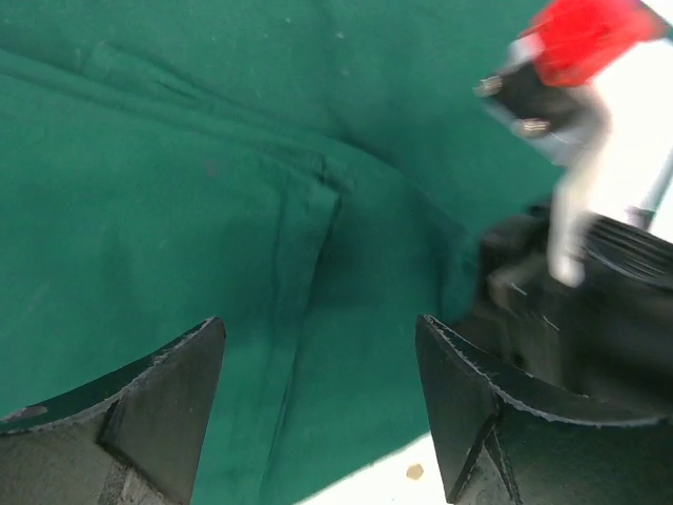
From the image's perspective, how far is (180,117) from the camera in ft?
0.61

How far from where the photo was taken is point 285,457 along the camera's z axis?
20.8 cm

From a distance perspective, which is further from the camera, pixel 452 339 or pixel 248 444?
pixel 248 444

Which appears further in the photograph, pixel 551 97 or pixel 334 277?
pixel 334 277

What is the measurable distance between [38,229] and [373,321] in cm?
15.7

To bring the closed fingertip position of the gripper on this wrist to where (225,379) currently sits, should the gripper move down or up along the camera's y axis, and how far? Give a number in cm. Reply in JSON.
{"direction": "down", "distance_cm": 3.5}

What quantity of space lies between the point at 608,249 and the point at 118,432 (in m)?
0.13

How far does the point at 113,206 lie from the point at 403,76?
0.533 feet

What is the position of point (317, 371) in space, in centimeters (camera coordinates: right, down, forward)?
(-1.4, 6.0, 21.0)

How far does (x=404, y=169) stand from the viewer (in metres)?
0.24

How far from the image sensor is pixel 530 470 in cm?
6.4

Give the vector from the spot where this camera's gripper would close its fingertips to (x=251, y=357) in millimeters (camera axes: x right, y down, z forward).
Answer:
(-36, 25, 51)

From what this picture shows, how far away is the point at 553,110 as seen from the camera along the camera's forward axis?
0.375 feet

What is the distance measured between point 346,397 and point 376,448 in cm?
3.4

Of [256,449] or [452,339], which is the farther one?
[256,449]

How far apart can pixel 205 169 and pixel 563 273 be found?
0.15m

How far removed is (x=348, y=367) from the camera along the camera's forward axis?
212 mm

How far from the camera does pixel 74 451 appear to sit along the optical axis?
0.06m

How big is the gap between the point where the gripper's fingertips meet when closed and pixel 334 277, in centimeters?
6.0

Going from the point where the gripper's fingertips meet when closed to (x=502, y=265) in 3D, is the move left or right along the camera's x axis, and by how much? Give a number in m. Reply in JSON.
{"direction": "right", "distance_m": 0.063}

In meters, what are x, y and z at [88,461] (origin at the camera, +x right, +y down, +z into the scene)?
(-0.042, 0.034, 0.067)

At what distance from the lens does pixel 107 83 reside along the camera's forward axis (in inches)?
7.50

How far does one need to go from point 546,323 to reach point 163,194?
0.518 ft

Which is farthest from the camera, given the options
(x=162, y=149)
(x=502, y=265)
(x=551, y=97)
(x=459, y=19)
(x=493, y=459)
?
(x=459, y=19)

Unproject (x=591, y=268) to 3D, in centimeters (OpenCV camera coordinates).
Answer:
(7.2, 0.4, 11.8)

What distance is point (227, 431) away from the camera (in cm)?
20.4

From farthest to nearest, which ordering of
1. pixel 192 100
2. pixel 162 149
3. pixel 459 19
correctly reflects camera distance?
pixel 459 19 → pixel 192 100 → pixel 162 149
